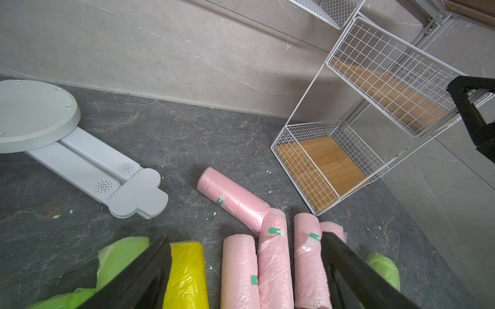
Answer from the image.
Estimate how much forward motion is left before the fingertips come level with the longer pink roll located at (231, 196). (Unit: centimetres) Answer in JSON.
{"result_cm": 16.8}
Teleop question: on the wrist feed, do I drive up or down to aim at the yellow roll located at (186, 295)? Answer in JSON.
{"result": "down"}
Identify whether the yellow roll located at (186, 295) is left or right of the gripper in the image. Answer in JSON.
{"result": "left"}
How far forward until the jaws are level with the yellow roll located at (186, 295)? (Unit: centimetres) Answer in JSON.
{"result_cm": 3.9}
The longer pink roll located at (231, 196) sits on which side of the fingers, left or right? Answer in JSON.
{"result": "left"}
